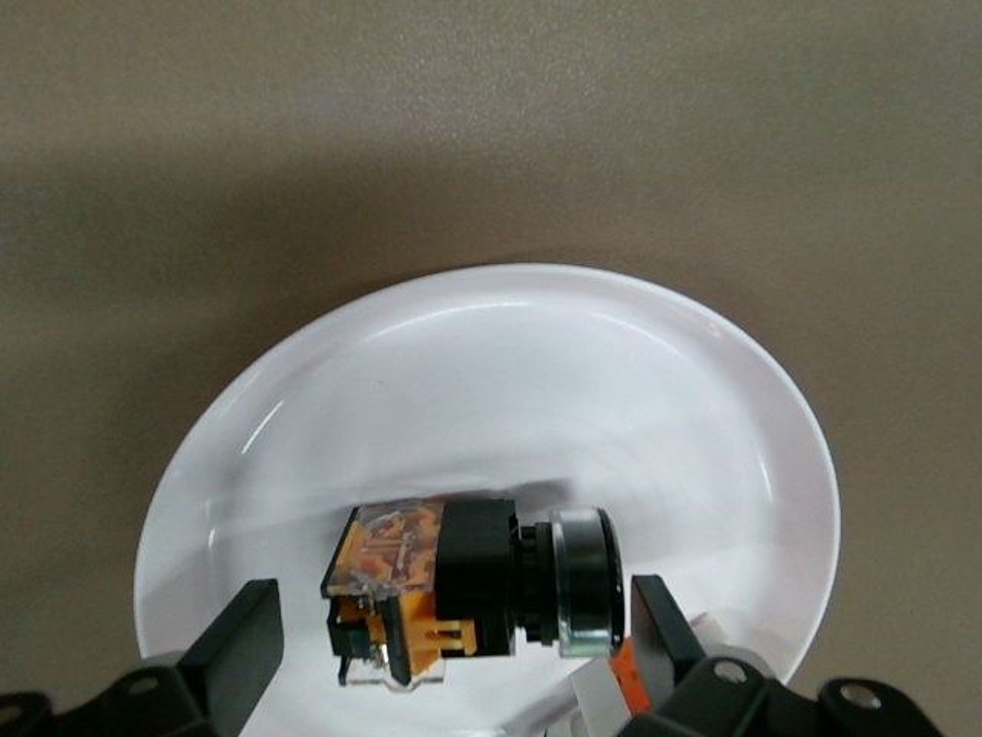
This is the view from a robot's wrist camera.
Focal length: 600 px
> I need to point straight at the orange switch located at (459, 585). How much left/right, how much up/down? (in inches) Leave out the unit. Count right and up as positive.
[0.1, 0.6]
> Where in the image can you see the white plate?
(507, 386)
